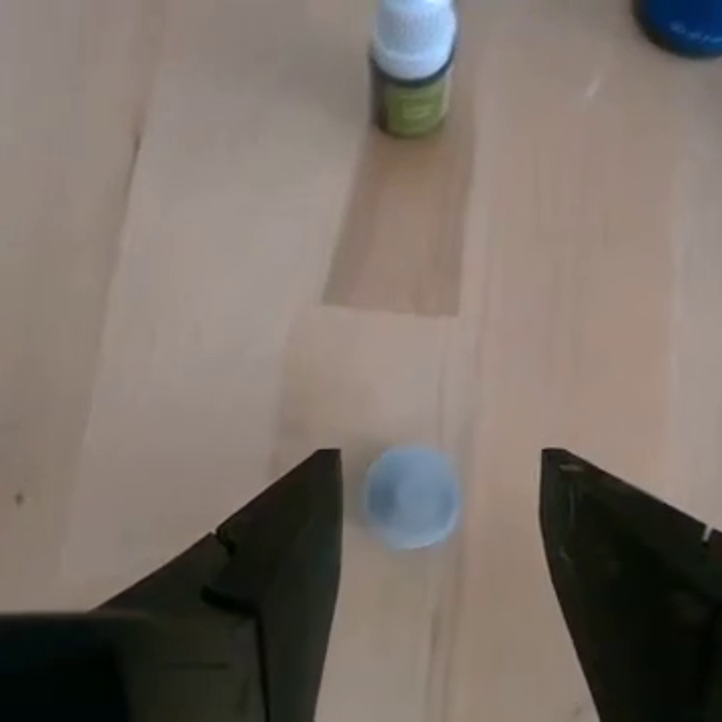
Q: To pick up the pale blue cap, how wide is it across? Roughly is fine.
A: 2 cm.
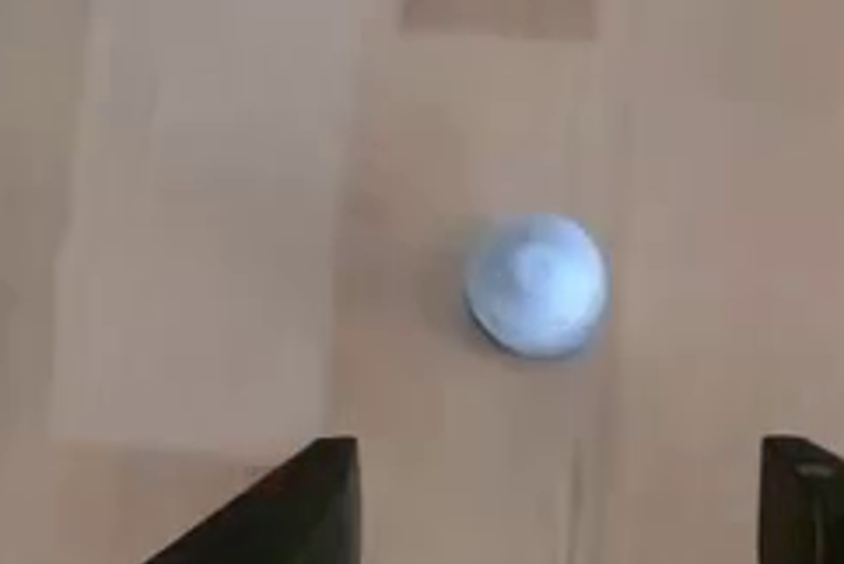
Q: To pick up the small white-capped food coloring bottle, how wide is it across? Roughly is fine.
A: 2 cm.
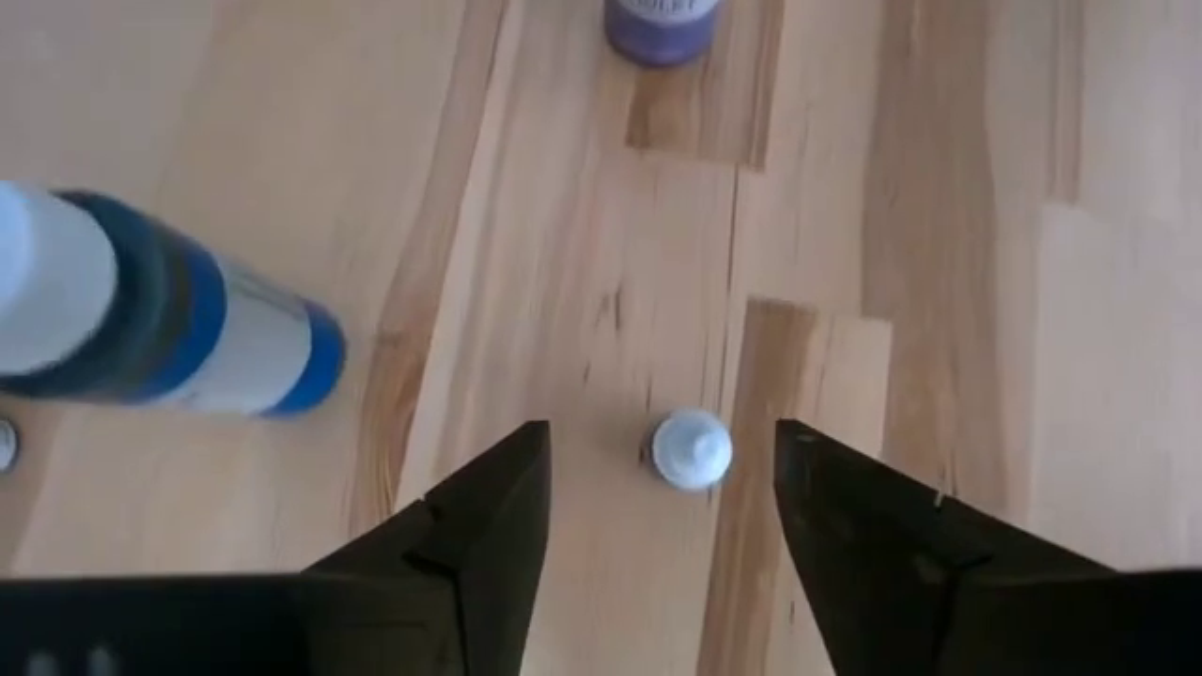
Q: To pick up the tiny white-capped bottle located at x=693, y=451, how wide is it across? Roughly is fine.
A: 2 cm.
